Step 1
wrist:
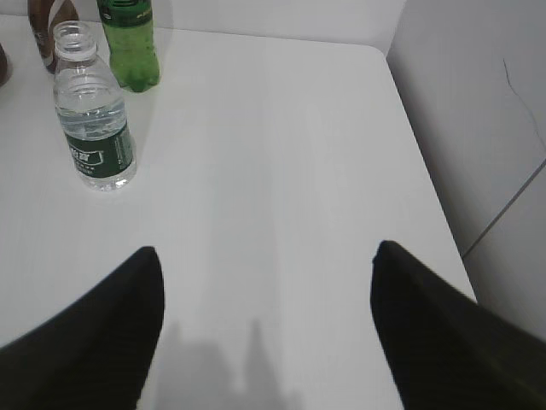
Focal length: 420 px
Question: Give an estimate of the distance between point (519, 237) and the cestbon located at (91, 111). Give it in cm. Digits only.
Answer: 40

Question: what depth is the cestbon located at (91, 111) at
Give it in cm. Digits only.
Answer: 36

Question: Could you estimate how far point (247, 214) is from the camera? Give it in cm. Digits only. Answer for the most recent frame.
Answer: 43

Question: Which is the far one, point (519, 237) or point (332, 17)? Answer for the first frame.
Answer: point (332, 17)

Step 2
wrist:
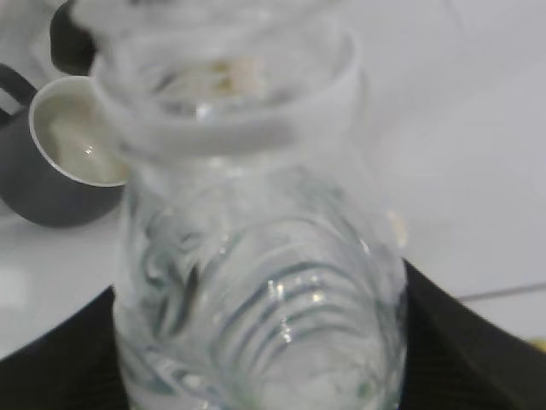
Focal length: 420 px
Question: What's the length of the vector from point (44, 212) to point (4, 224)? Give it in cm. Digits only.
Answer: 3

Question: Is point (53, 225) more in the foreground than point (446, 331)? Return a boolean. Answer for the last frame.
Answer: False

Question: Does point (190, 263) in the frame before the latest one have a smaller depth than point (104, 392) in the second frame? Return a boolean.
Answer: False

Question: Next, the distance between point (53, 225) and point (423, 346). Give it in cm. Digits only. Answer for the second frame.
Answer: 26

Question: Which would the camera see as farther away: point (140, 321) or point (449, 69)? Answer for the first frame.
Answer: point (449, 69)

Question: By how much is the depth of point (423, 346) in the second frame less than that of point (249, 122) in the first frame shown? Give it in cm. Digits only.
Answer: 44

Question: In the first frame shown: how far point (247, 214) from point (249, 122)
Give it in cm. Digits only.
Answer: 14

